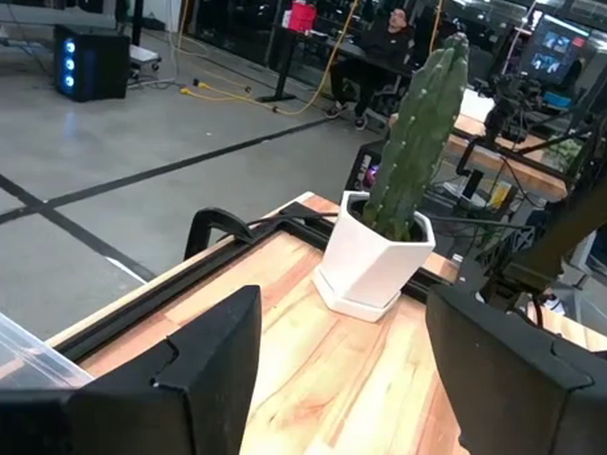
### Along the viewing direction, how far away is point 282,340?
~526 mm

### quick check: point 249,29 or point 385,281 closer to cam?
point 385,281

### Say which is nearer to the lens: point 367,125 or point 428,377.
point 428,377

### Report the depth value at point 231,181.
~2875 mm

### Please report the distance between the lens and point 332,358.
~523 mm

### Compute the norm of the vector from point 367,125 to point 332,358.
~4533 mm

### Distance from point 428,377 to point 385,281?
~131 mm

